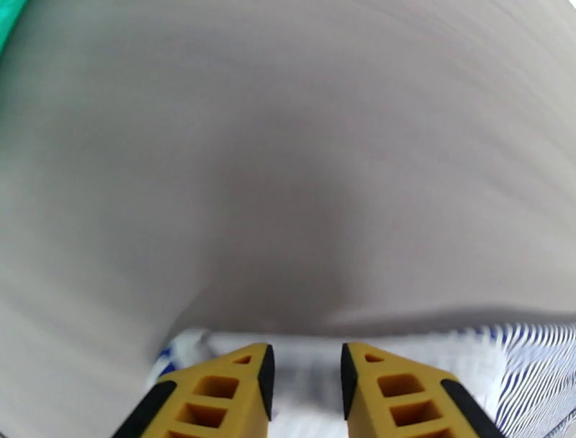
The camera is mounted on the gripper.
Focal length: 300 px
From the viewpoint of this photo, the spot at pixel (480, 84) is 108 millimeters away.
The z-distance from the camera to the spot at pixel (139, 52) is 83 millimeters.
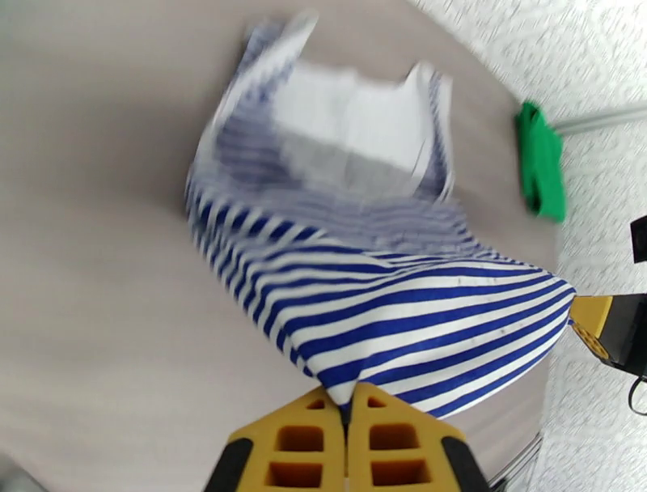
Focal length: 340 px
From the viewpoint of this photo, the spot at pixel (433, 349) is 114 millimeters away.
The z-distance from the camera to the spot at pixel (89, 181) is 151 millimeters.
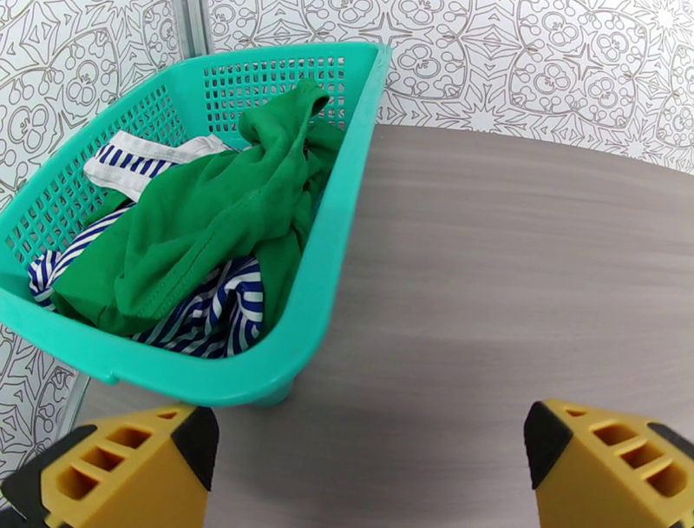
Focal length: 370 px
From the viewpoint of this photo, the spot at pixel (252, 511) is 141 millimeters away.
The z-distance from the camera to the spot at pixel (623, 479) is 44 millimeters.
